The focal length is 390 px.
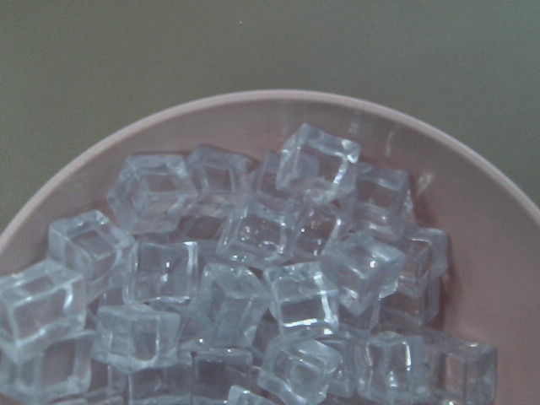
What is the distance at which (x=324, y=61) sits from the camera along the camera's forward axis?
9.17 inches

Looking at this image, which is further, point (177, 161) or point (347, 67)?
point (347, 67)

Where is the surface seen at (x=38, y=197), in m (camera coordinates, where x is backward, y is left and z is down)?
(-0.123, 0.073, -0.002)

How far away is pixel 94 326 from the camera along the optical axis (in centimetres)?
14.8

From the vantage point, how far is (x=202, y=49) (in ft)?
0.773

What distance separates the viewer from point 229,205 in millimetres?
159

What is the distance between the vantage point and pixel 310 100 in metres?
0.136

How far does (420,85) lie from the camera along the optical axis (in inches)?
9.03

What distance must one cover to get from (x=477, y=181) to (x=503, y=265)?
38 mm

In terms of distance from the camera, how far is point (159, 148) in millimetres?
138

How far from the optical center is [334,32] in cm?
23.6

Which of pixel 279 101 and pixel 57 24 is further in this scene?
pixel 57 24

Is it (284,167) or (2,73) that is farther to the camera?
(2,73)

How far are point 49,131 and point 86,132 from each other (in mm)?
22

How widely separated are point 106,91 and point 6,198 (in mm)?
84

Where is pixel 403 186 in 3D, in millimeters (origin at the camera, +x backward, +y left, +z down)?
(-162, -55, -7)

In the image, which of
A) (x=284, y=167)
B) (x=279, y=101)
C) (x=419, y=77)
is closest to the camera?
(x=279, y=101)

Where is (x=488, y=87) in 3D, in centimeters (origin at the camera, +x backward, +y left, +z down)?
(-22.9, -12.8, -6.9)

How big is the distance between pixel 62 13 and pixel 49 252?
7.04 inches

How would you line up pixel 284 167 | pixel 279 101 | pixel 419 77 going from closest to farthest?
pixel 279 101 → pixel 284 167 → pixel 419 77

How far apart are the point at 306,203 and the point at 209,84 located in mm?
112

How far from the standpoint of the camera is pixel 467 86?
0.229 m

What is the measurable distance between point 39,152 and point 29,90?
0.040 m
